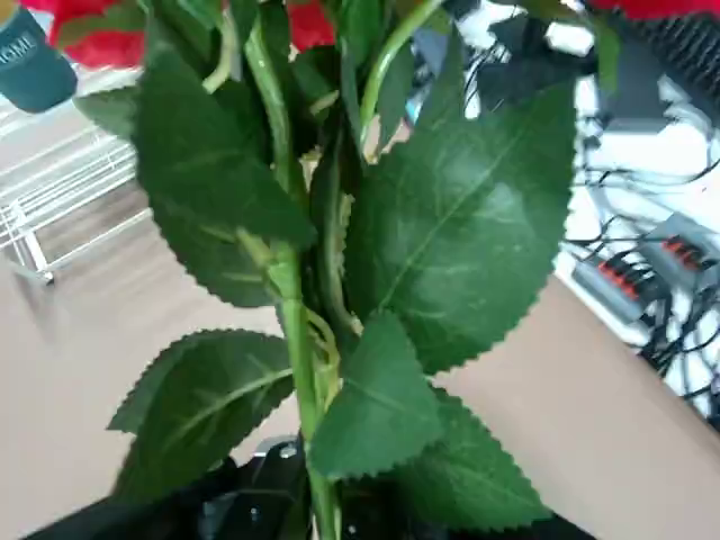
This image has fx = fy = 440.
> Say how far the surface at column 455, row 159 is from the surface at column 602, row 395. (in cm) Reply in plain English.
Somewhere around 54.5 cm.
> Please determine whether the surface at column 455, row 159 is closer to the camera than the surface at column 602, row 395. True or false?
true
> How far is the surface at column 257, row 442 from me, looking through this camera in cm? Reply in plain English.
Its depth is about 50.0 cm.
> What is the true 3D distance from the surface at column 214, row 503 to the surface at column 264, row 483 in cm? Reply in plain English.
1.5 cm or so.
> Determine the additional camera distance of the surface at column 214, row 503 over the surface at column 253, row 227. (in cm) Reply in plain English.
Around 2.7 cm deeper.
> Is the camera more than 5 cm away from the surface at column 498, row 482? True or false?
true
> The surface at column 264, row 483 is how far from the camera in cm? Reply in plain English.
It's about 9.6 cm away.
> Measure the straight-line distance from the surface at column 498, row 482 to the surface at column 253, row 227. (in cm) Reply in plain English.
Roughly 6.3 cm in a straight line.
